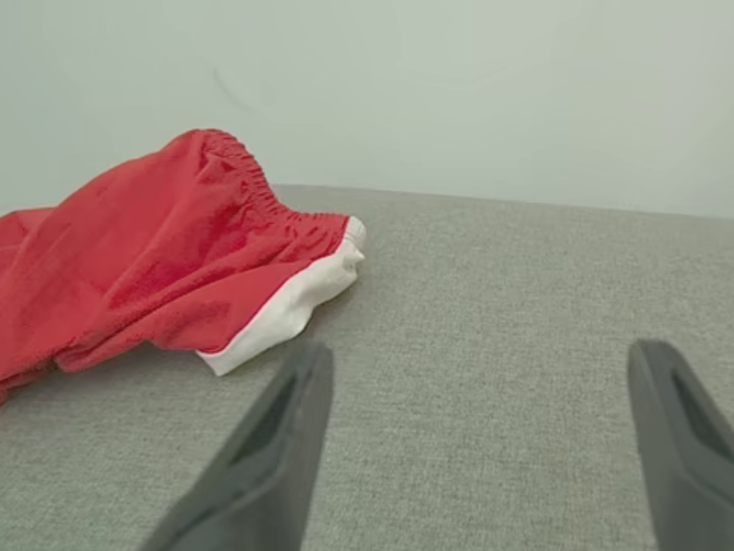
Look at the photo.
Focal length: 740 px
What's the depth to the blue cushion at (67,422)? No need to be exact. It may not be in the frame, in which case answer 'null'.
null

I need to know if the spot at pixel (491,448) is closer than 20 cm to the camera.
No

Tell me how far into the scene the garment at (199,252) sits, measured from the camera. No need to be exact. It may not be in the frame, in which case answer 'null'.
32 cm or so.

